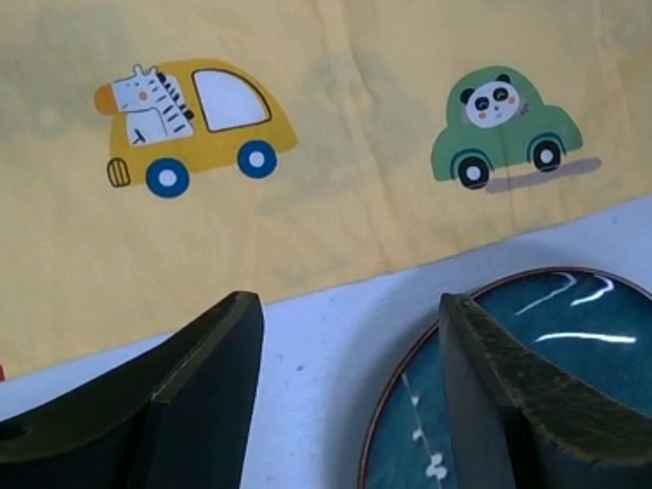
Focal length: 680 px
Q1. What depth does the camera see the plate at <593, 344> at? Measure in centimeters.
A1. 36 centimeters

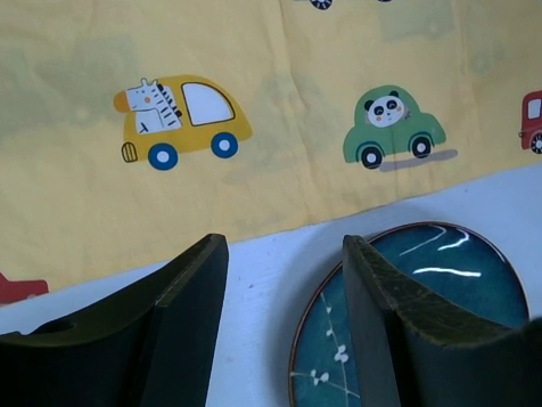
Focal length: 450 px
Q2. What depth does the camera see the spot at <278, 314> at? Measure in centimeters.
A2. 33 centimeters

